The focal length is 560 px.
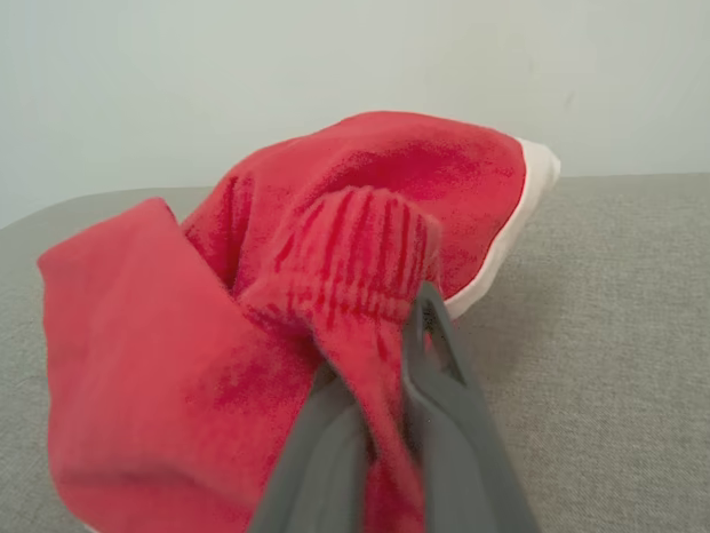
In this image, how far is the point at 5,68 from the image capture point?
2.711ft

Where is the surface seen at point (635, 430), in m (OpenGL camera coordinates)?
(0.097, -0.057, -0.183)

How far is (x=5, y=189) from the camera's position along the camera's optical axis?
0.981 metres

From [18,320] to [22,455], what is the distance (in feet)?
0.465

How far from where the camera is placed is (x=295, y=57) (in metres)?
0.621

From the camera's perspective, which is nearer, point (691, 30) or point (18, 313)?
point (18, 313)

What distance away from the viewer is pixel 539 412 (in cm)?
20.1

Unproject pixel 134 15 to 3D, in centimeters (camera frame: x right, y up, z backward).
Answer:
(-25.5, 29.3, -68.5)

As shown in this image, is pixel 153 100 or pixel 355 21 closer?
pixel 355 21

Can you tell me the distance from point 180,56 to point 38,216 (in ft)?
0.794

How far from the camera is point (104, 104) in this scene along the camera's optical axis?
0.783 m

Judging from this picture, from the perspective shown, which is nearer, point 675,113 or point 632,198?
point 632,198

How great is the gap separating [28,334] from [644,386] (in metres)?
0.346

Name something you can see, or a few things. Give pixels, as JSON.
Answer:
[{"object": "red cloth", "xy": [232, 343]}]

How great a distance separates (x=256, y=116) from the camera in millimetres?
686

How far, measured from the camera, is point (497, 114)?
55.7 centimetres

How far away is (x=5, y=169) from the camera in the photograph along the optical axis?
95.3cm

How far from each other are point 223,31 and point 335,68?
0.138 meters
